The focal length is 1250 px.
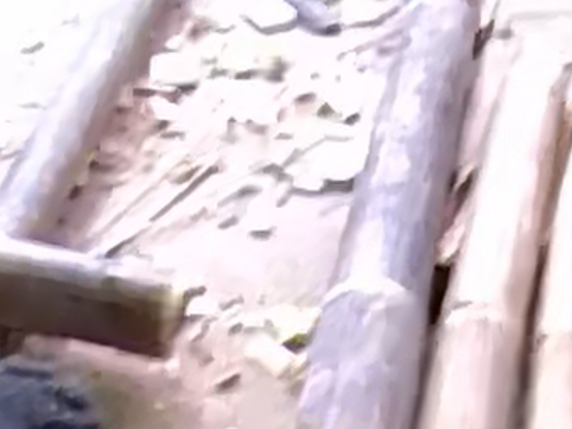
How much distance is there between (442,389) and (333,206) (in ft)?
0.797

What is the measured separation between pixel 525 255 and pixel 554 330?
64 mm

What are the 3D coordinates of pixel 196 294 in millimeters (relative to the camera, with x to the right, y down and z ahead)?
(-62, 55, 865)

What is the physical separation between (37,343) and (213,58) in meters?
0.385

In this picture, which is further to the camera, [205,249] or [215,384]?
[205,249]

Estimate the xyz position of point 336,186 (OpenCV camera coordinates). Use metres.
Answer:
(0.039, -0.022, 0.986)

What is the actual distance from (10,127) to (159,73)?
15.2cm

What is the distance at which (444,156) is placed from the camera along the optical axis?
0.958m

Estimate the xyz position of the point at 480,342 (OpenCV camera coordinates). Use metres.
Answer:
(0.120, 0.079, 0.815)

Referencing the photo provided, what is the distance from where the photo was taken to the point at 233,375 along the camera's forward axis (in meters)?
0.826

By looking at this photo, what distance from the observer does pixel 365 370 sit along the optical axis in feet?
2.406

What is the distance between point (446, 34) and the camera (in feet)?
3.483

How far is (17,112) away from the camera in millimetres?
1002

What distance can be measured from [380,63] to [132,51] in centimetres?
22.3

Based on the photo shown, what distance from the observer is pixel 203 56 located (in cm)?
110.2

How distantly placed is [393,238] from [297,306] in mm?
87

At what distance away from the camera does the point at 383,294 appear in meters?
0.787

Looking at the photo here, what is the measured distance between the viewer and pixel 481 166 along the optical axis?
993 millimetres

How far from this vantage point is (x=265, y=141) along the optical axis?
40.04 inches

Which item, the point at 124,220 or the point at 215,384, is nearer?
the point at 215,384

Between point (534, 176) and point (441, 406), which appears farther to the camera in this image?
point (534, 176)
